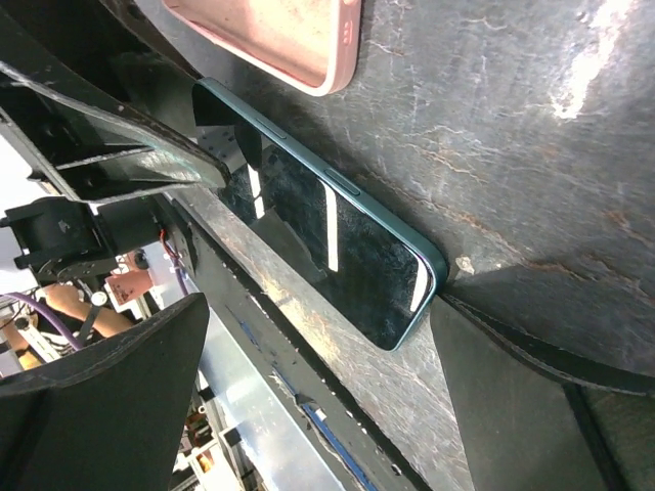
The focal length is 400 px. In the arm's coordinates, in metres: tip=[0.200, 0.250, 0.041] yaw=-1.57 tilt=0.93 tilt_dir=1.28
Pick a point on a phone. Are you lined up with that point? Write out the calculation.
Phone: at (362, 258)
Where the gripper would land if lowered vertically: (372, 273)
Offset right in the picture ≈ -0.005 m
Offset up in the picture ≈ 0.005 m
Picture right, in the arm's axes = (cos(yaw), sin(yaw)) = (cos(-1.57), sin(-1.57)) = (0.001, -1.000)
Picture up, in the arm's axes = (-sin(yaw), cos(yaw)) = (1.000, 0.001)
Move = offset right · picture right + offset up · picture up = -0.005 · (0.001, -1.000) + 0.005 · (1.000, 0.001) = (0.005, 0.005) m
Target = tip + move = (0.200, 0.250) + (0.005, 0.005) = (0.205, 0.255) m
Length of the move = √(0.005² + 0.005²) = 0.007 m
Lined up (within 0.02 m)? 0.007 < 0.02, so yes
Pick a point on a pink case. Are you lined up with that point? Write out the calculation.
Pink case: at (303, 41)
Where the gripper would land if lowered vertically: (372, 273)
Offset right in the picture ≈ -0.051 m
Offset up in the picture ≈ 0.079 m
Picture right, in the arm's axes = (cos(yaw), sin(yaw)) = (cos(-1.57), sin(-1.57)) = (0.001, -1.000)
Picture up, in the arm's axes = (-sin(yaw), cos(yaw)) = (1.000, 0.001)
Move = offset right · picture right + offset up · picture up = -0.051 · (0.001, -1.000) + 0.079 · (1.000, 0.001) = (0.079, 0.051) m
Target = tip + move = (0.200, 0.250) + (0.079, 0.051) = (0.279, 0.301) m
Length of the move = √(0.079² + 0.051²) = 0.094 m
Lined up (within 0.02 m)? 0.094 ≥ 0.02, so no
